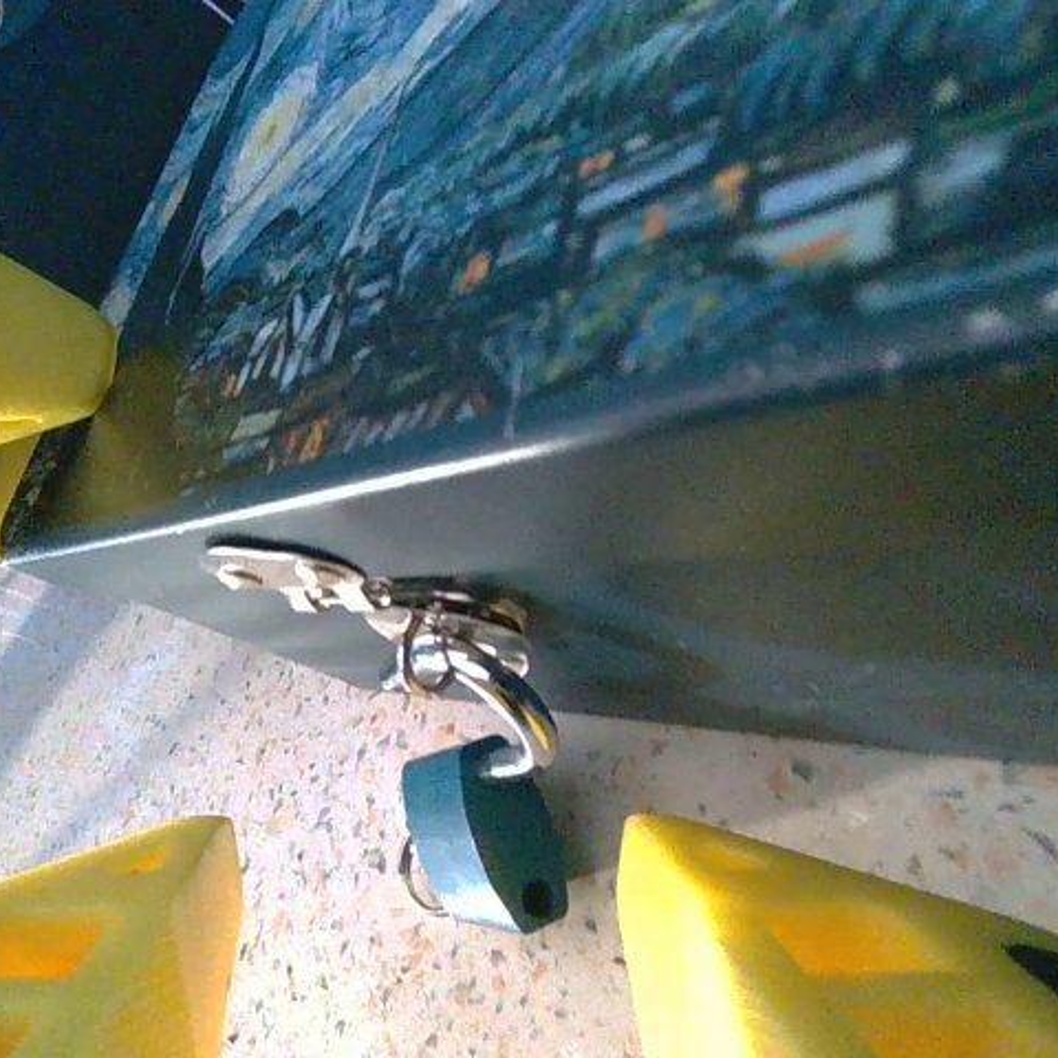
Input: How wide is the padlock @ (483, 836) from the gripper's point of view? A rough figure will do.
Output: Approximately 2 centimeters
